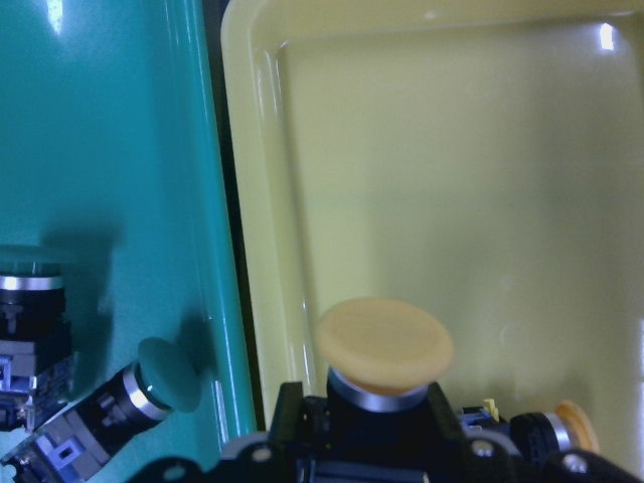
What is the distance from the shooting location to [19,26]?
0.234 m

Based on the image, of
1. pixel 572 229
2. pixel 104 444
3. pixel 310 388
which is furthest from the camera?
pixel 572 229

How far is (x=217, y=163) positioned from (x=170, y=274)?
0.062 metres

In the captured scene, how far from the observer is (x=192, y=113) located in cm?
21.9

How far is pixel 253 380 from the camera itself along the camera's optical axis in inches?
8.64

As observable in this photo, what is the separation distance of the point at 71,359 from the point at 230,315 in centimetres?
8.4

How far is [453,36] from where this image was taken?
0.823ft

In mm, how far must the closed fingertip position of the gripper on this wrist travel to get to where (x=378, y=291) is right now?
89

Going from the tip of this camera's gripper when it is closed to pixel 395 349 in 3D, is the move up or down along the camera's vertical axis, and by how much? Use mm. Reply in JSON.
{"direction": "up", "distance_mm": 26}

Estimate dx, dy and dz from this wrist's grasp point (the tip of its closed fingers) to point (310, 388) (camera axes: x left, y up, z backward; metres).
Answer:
(0.018, -0.015, -0.070)

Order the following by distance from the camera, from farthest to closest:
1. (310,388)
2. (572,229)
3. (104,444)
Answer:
(572,229) > (310,388) > (104,444)

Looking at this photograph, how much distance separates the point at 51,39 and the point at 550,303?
0.955 feet

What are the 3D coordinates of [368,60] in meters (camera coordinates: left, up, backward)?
(-0.024, 0.096, -0.247)

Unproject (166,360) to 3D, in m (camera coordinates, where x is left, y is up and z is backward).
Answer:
(0.068, -0.052, -0.202)

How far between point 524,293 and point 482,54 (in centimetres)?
13.0

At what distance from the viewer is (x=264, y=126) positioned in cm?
21.7

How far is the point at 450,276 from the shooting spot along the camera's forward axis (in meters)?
0.245

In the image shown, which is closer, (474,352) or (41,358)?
(41,358)

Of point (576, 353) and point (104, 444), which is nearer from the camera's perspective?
point (104, 444)

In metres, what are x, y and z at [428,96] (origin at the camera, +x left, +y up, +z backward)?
(-0.055, 0.077, -0.249)

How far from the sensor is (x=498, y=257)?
0.247m

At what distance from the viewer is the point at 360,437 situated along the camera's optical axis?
0.130 meters

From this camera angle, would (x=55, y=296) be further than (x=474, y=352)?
No

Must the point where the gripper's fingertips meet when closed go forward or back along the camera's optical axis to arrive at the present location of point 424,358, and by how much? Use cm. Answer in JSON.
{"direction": "back", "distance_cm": 2.7}

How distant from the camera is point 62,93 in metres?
0.234

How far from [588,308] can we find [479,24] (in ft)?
0.535

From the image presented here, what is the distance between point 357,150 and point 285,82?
0.052m
